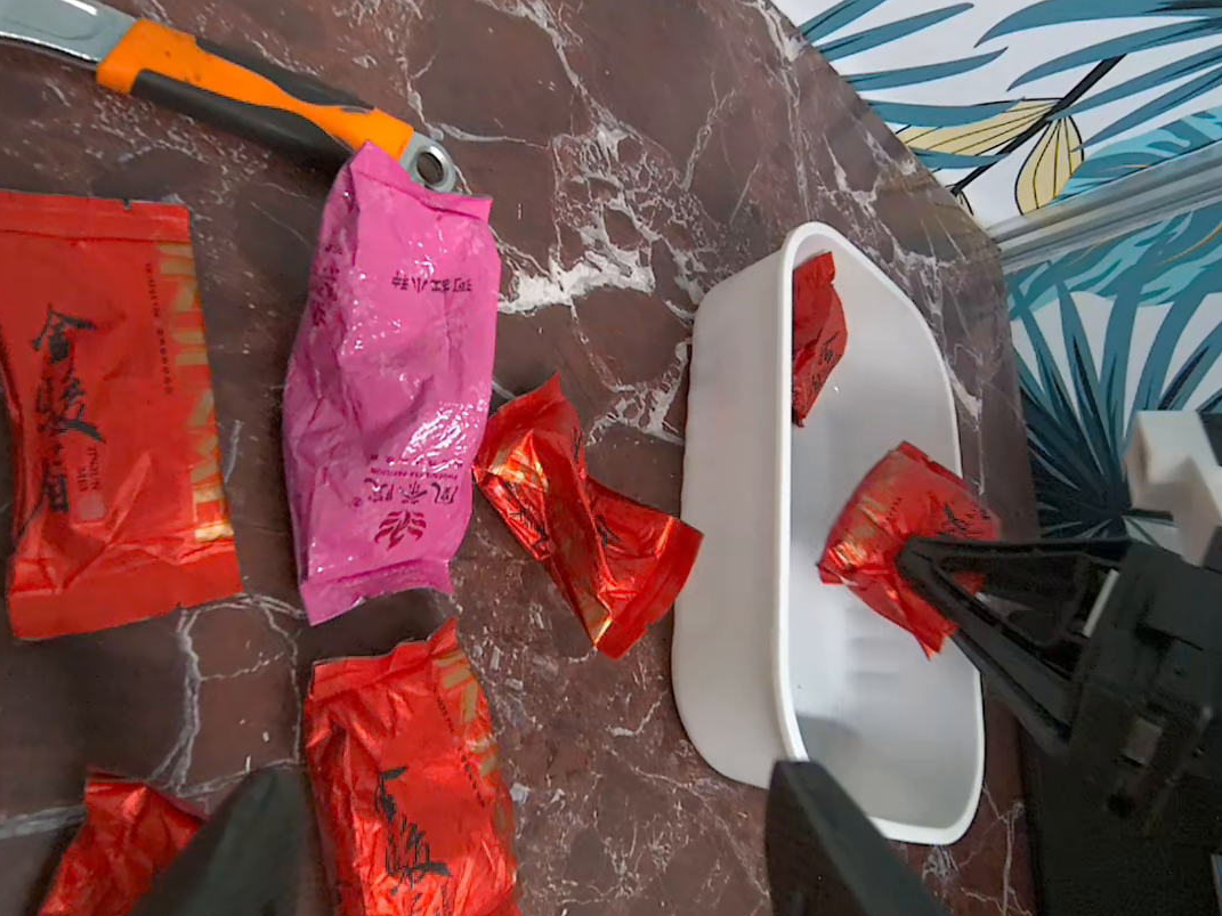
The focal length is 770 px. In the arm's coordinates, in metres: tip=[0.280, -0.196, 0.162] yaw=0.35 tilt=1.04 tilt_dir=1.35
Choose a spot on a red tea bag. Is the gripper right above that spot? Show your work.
Red tea bag: pixel (401, 742)
Going straight down, the gripper lands at: (139, 720)
Gap right in the picture ≈ 0.068 m
Gap up in the picture ≈ -0.008 m
Picture right, in the arm's axes = (cos(yaw), sin(yaw)) = (cos(0.35), sin(0.35)) = (0.939, 0.343)
Picture up, in the arm's axes = (-sin(yaw), cos(yaw)) = (-0.343, 0.939)
Move = gap right × picture right + gap up × picture up = 0.068 × (0.939, 0.343) + (-0.008) × (-0.343, 0.939) = (0.067, 0.016) m
Target = tip + move = (0.280, -0.196) + (0.067, 0.016) = (0.347, -0.180) m
Length of the move = √(0.067² + 0.016²) = 0.069 m
Lined up (within 0.02 m)? 0.069 ≥ 0.02, so no
